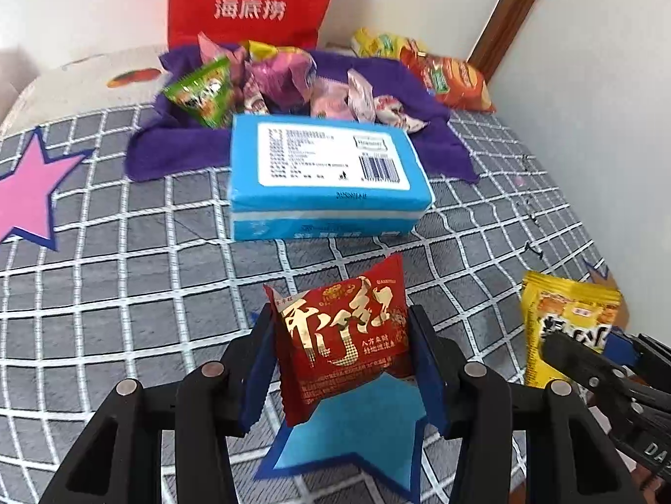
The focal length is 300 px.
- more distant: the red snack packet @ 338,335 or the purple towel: the purple towel
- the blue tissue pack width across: 9.8 cm
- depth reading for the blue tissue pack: 20.3 cm
